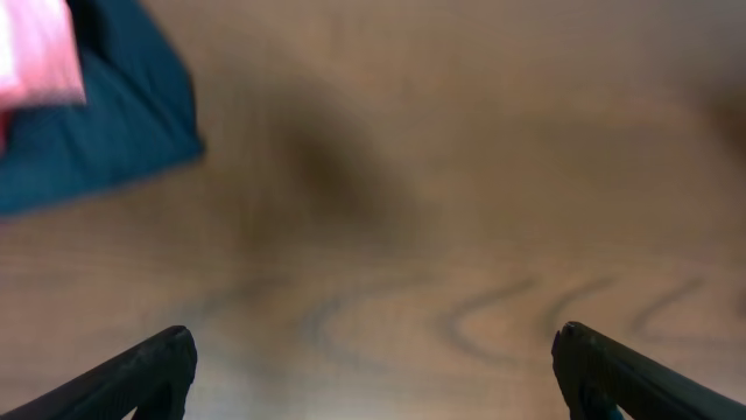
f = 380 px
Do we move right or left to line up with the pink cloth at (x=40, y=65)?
left
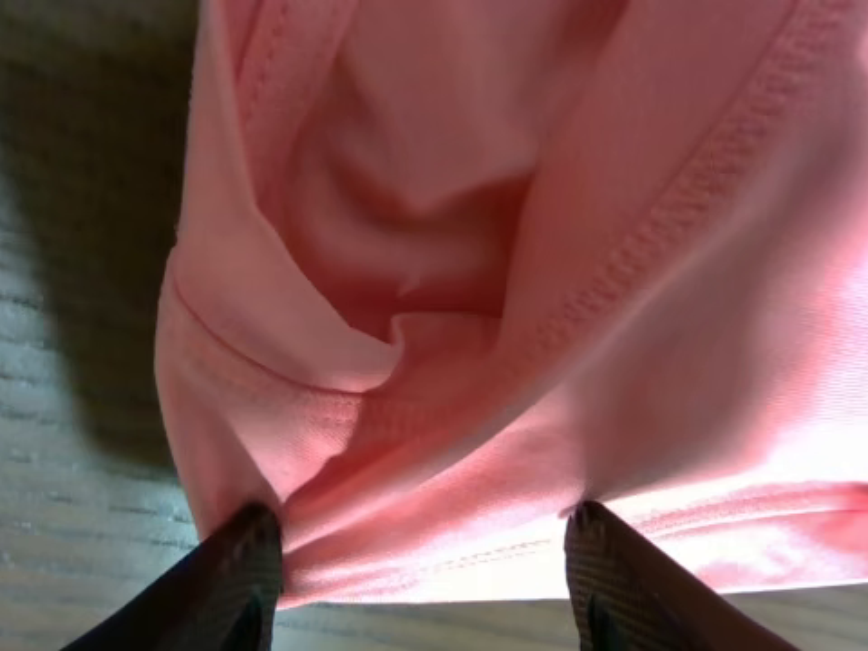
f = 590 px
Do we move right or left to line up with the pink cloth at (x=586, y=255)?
right
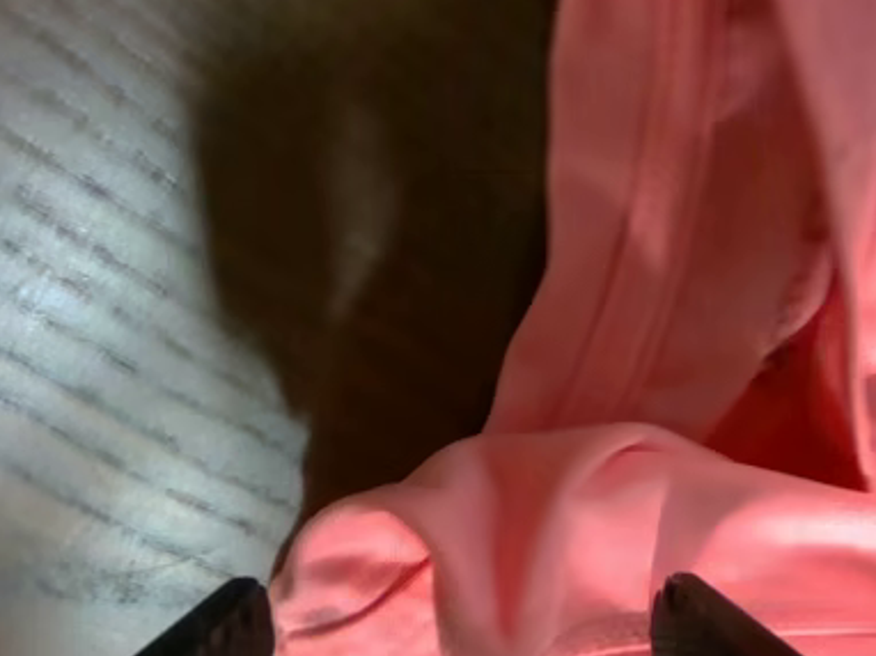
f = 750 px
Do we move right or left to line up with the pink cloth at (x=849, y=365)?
right
